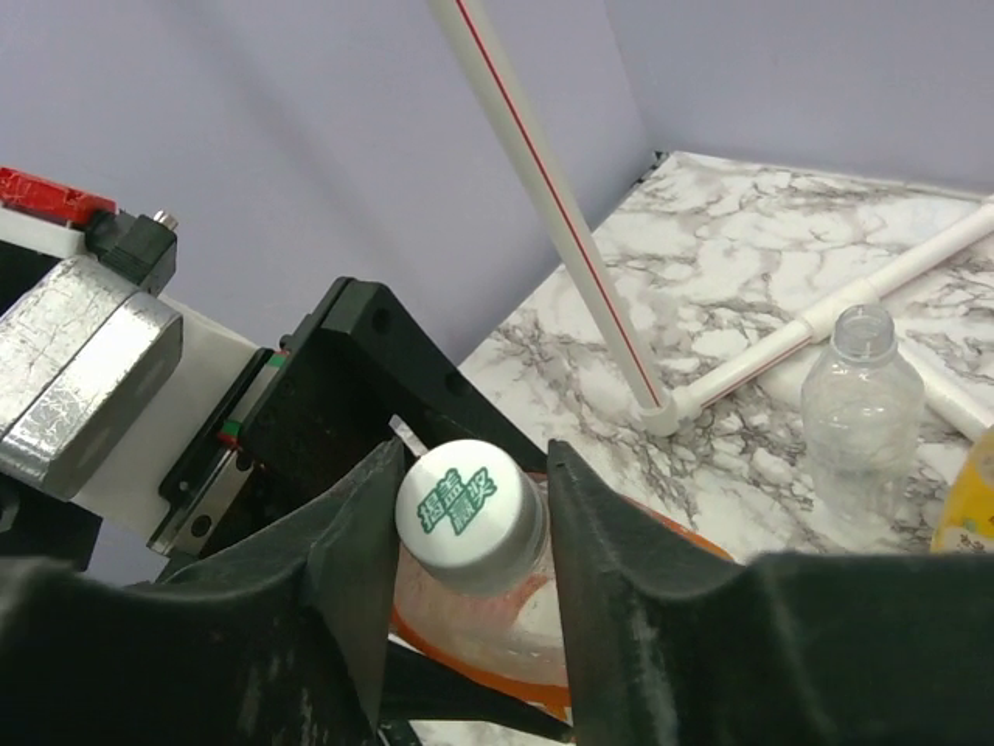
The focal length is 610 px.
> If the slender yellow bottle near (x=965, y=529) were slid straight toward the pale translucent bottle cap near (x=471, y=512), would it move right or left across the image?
left
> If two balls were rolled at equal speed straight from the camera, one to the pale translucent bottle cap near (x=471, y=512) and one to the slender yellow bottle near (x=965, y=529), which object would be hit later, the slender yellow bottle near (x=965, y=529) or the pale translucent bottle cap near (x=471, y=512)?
the slender yellow bottle
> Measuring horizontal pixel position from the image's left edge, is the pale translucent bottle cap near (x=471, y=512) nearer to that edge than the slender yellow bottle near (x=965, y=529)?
yes
